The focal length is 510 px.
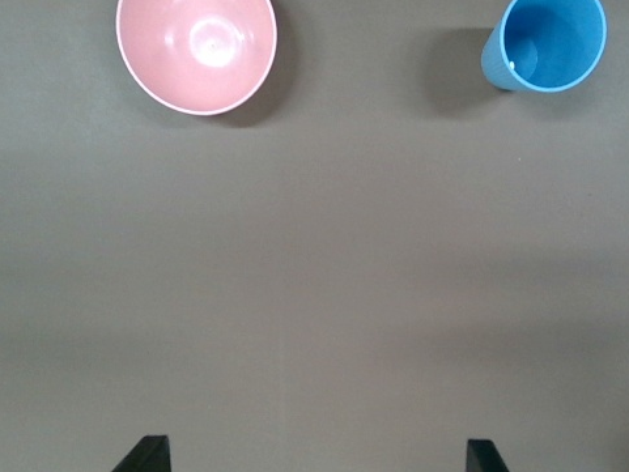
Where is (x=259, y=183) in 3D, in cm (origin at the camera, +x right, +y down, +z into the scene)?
(-5.4, -5.2, 52.0)

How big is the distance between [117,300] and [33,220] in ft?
0.377

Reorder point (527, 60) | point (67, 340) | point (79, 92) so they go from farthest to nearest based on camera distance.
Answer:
1. point (67, 340)
2. point (79, 92)
3. point (527, 60)

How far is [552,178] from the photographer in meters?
0.500

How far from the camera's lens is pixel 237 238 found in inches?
20.86

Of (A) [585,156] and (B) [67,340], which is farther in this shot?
(B) [67,340]

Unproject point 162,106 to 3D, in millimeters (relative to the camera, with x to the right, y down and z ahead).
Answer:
(-147, -125, 514)

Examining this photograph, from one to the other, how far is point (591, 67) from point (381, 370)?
35.2cm

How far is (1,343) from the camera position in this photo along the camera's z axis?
0.565m

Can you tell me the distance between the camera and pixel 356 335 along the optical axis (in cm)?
53.9

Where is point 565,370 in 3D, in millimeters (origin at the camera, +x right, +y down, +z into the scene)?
(279, 149, 531)

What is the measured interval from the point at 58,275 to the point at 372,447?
38.8 centimetres

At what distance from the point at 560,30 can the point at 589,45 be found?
1.71 inches

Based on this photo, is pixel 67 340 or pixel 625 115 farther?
pixel 67 340

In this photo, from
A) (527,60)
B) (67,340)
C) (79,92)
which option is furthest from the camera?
(67,340)

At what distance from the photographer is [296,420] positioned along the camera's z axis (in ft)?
1.835

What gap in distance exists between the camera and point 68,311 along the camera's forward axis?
555 mm

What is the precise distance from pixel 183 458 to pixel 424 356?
29.8 cm

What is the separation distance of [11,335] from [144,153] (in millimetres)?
249

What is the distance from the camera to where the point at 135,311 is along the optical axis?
1.803ft

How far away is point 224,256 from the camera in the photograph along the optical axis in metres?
0.534

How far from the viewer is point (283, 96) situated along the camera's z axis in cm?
50.5

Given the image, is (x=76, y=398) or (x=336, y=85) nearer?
(x=336, y=85)
